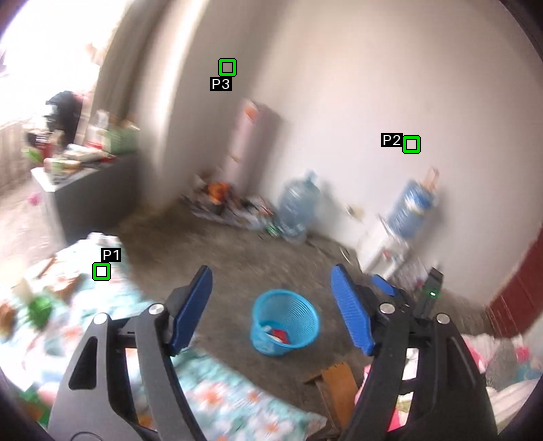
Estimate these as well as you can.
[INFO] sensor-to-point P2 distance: 1177mm.
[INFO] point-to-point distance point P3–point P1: 1482mm.
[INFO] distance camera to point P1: 293mm.
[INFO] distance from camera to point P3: 1195mm.
